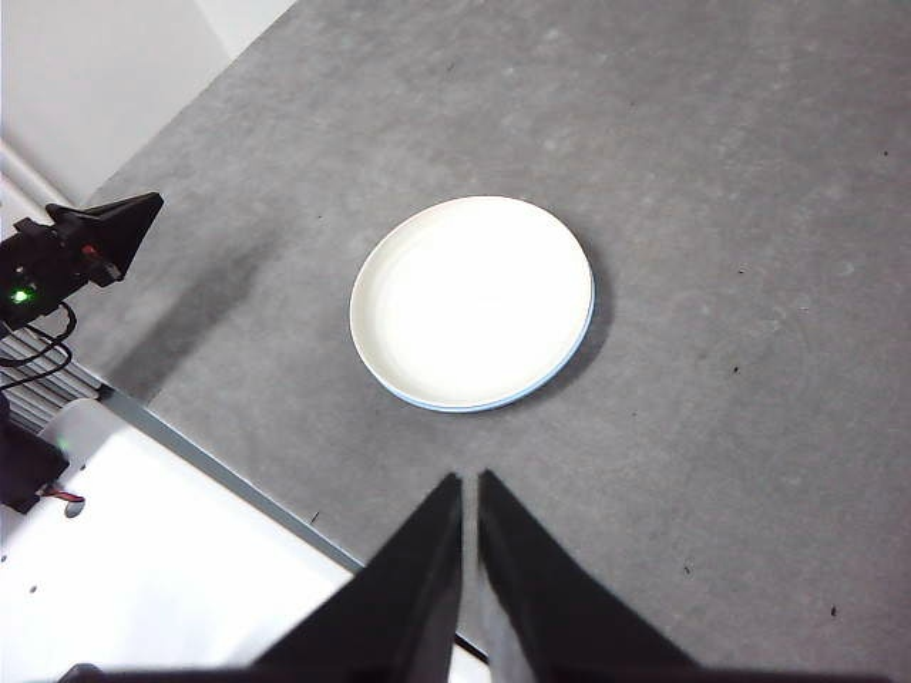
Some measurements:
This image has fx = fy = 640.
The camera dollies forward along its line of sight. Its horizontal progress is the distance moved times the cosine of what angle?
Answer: Roughly 54 degrees
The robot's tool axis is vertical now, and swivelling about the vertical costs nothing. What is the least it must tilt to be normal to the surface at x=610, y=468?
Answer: Roughly 0 degrees
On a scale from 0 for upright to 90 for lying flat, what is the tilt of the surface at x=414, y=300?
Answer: Roughly 89 degrees
